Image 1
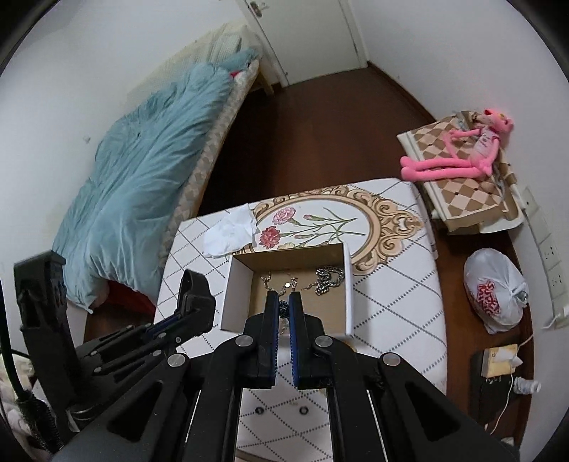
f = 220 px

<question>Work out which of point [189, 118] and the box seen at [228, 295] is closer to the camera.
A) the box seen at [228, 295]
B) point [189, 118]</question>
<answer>A) the box seen at [228, 295]</answer>
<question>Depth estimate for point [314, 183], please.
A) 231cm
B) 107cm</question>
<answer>B) 107cm</answer>
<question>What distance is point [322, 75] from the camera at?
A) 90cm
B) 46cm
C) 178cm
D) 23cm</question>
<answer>C) 178cm</answer>
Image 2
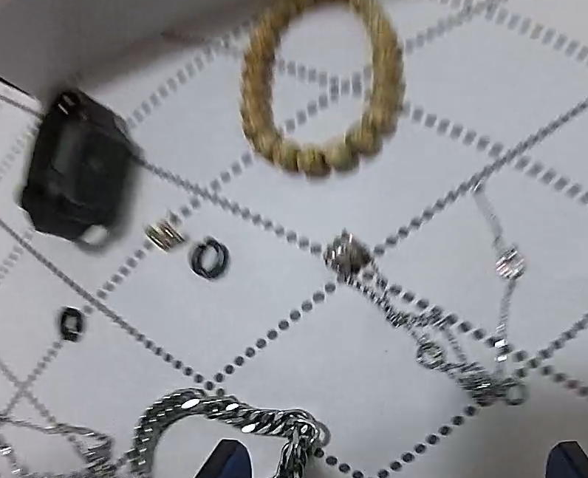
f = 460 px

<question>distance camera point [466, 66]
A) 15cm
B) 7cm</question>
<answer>A) 15cm</answer>
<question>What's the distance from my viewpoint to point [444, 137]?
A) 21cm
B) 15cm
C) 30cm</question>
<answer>B) 15cm</answer>
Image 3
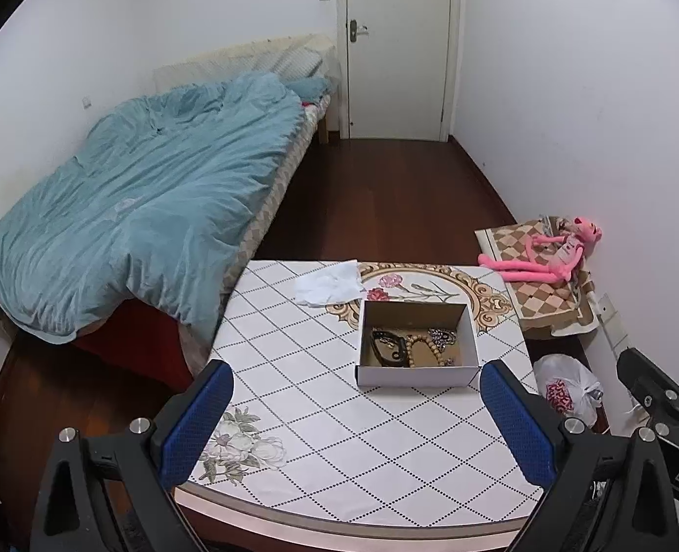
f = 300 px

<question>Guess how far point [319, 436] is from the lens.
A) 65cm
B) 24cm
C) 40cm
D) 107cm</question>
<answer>C) 40cm</answer>
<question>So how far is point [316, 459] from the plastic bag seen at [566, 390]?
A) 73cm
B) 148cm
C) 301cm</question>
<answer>A) 73cm</answer>
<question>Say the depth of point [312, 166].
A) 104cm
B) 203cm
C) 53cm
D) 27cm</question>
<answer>B) 203cm</answer>
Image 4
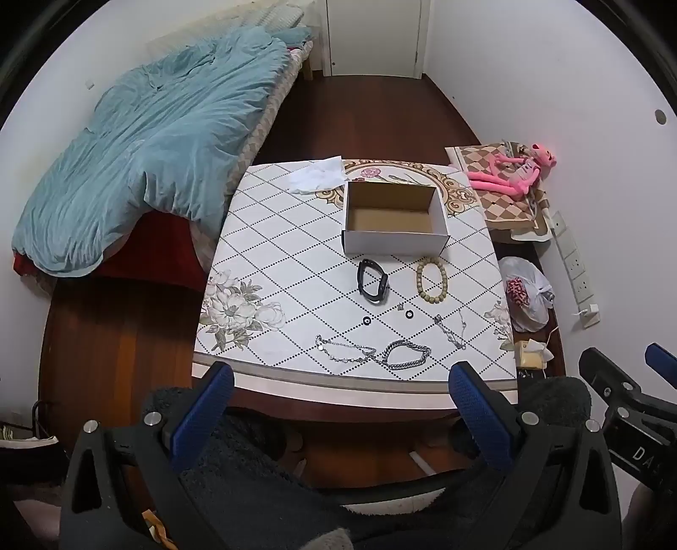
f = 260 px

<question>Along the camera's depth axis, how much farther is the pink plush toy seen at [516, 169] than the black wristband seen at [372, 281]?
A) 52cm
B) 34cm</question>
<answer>B) 34cm</answer>
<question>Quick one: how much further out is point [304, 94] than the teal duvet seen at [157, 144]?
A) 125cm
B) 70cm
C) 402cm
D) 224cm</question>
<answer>A) 125cm</answer>
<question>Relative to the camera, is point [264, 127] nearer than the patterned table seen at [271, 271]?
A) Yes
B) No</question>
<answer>B) No</answer>
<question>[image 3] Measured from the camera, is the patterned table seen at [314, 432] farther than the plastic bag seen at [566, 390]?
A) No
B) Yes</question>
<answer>A) No</answer>
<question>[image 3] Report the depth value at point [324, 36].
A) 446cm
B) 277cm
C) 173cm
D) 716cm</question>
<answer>C) 173cm</answer>
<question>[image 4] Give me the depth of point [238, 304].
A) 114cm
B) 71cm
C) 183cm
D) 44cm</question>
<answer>D) 44cm</answer>
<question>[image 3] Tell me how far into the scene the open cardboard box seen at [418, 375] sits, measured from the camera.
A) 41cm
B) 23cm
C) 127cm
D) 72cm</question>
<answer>A) 41cm</answer>
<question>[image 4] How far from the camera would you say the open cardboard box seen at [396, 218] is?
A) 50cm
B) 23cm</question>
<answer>A) 50cm</answer>
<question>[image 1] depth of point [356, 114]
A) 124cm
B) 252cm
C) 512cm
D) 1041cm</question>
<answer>A) 124cm</answer>
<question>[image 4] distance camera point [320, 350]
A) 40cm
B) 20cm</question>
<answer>A) 40cm</answer>
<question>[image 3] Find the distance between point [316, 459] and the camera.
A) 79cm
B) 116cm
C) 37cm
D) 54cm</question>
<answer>C) 37cm</answer>
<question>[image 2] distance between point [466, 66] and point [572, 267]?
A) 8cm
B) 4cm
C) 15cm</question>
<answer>A) 8cm</answer>
